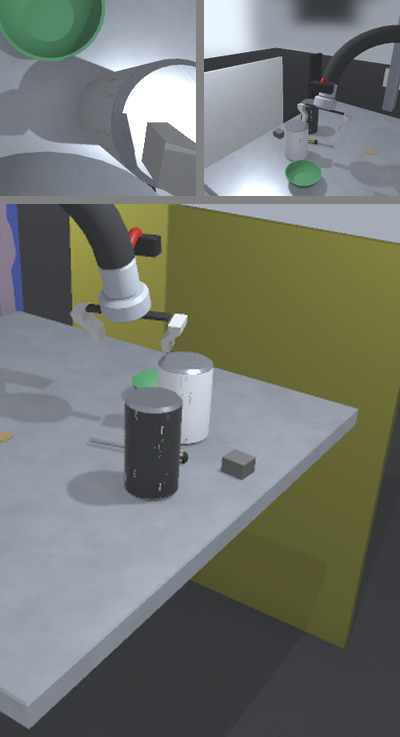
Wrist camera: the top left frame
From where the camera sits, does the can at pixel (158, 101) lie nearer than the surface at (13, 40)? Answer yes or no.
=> yes
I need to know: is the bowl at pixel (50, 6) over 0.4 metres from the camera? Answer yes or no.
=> no
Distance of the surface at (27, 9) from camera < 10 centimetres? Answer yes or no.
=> no
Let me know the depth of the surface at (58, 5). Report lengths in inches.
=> 8.8 inches
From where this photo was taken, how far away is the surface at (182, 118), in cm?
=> 14.1 centimetres
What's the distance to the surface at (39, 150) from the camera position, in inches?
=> 8.9 inches
